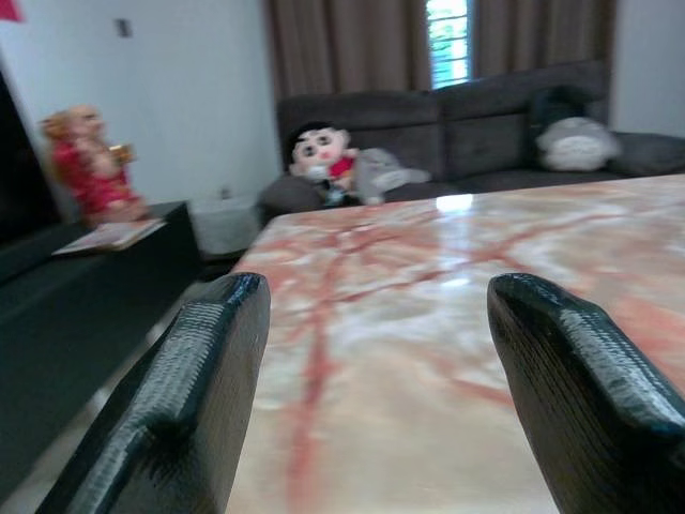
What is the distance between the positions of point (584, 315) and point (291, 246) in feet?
1.941

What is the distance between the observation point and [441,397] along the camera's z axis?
30.2 centimetres

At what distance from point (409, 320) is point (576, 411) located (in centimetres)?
34.3

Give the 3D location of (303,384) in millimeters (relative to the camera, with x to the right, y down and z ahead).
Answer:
(-33, 105, 336)

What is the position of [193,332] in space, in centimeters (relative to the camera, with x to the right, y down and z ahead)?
(-2.4, 1.3, 6.8)

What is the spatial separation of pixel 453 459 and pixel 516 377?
0.192m

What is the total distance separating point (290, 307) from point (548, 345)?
1.315ft

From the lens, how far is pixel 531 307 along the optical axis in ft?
0.263

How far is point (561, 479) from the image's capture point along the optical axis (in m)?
0.072

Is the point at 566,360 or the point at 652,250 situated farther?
the point at 652,250

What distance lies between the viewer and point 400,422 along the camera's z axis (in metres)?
0.285

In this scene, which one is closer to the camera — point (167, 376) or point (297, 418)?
point (167, 376)

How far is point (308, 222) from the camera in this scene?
2.554 feet

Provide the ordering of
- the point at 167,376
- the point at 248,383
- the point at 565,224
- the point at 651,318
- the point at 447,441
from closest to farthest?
the point at 167,376 → the point at 248,383 → the point at 447,441 → the point at 651,318 → the point at 565,224

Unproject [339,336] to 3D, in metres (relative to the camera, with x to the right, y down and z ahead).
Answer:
(-0.005, 0.078, 0.395)

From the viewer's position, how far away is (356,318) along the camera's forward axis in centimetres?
42.2

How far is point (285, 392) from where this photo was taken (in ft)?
1.085

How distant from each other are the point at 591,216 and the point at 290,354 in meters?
0.481

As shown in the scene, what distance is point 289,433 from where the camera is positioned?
0.290m

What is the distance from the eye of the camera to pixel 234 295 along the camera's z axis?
0.081m

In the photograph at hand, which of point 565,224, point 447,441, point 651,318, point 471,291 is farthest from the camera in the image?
point 565,224

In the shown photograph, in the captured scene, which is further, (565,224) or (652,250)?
(565,224)

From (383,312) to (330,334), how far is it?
6.0 cm
